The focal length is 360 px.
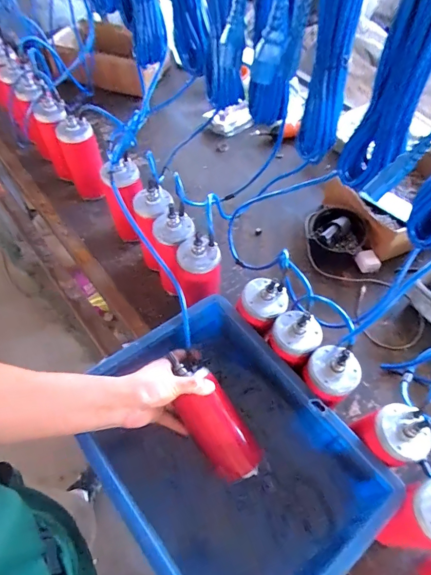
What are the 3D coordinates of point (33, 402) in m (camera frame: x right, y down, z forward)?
(-0.203, 0.130, 0.407)

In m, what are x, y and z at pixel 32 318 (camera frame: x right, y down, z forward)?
(-0.809, 0.147, 1.651)

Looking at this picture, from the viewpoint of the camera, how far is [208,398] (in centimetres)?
51.8

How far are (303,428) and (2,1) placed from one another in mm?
1278

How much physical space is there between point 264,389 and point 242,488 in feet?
0.485

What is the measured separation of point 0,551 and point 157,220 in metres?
0.513

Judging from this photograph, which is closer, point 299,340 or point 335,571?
point 335,571

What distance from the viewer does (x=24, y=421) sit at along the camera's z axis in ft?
1.341

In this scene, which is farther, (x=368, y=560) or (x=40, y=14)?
(x=40, y=14)

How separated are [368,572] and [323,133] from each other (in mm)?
625

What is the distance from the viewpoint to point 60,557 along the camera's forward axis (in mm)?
389

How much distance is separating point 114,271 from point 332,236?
492 mm

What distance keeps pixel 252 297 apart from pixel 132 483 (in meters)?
0.336

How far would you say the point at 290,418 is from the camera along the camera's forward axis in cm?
53.0

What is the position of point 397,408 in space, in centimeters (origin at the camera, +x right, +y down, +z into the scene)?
(24.5, 16.4, 46.8)

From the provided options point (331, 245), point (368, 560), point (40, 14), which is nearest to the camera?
point (368, 560)

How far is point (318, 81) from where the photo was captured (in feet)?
1.472

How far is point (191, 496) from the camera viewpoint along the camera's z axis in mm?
512

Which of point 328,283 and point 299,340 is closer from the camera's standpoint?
point 299,340

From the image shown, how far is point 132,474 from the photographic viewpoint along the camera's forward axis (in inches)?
20.95

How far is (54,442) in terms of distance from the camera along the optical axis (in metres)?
1.186

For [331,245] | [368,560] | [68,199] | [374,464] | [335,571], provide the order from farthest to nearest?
[68,199] → [331,245] → [368,560] → [374,464] → [335,571]

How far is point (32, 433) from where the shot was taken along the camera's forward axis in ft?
1.364
